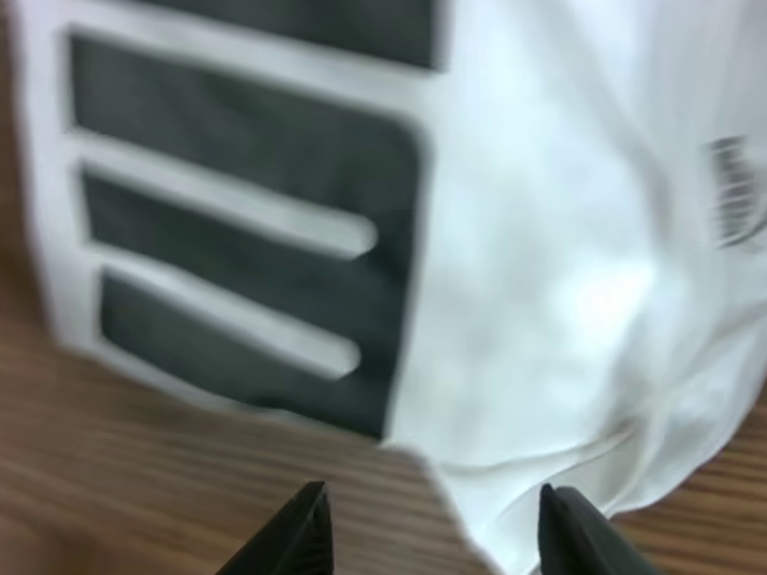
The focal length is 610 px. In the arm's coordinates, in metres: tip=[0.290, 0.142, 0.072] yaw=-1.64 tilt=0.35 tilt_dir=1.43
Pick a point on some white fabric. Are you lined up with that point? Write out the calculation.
White fabric: pixel (598, 318)
Where the gripper would land: (553, 310)
Gap right in the image ≈ 0.012 m
Gap up in the image ≈ 0.000 m
Image right, in the arm's axes = (cos(yaw), sin(yaw)) = (cos(-1.64), sin(-1.64)) = (-0.069, -0.998)
Image up, in the arm's axes = (-sin(yaw), cos(yaw)) = (0.998, -0.069)
Move = gap right × image right + gap up × image up = 0.012 × (-0.069, -0.998) + 0.000 × (0.998, -0.069) = (-0.001, -0.012) m
Target = tip + move = (0.290, 0.142) + (-0.001, -0.012) = (0.289, 0.130) m
Distance to move = √((-0.001)² + (-0.012)²) = 0.012 m
Lined up (within 0.02 m)? 0.012 < 0.02, so yes
